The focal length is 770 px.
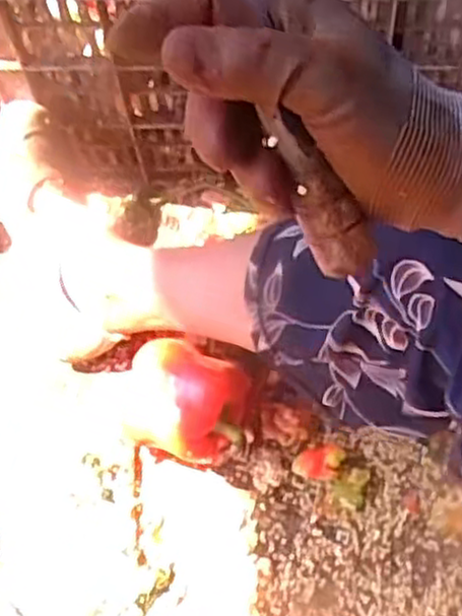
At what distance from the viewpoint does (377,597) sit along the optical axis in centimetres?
63.8

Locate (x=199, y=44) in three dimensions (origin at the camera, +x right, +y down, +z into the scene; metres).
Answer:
(-0.011, -0.092, 0.266)

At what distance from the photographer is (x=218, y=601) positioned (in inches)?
25.46

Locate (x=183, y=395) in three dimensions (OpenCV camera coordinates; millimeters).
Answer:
(-36, 68, 626)

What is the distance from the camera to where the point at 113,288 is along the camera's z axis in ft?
2.219

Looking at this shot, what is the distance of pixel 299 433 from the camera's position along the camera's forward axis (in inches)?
27.18

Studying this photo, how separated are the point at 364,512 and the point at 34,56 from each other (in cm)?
49.5

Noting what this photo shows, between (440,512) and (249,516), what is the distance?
16.5 cm

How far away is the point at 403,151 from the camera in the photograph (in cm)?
27.3

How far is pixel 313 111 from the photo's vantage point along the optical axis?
0.268 m

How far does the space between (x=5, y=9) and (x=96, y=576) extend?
470 millimetres

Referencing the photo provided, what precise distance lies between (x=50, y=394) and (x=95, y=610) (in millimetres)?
193

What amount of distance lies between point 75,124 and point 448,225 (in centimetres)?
53.2

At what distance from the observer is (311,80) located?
262mm

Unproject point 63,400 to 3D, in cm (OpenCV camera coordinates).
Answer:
(-15.0, 8.2, 72.6)

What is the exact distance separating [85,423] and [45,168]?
0.234m

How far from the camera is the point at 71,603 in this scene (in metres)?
0.644

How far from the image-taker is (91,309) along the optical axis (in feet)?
2.243
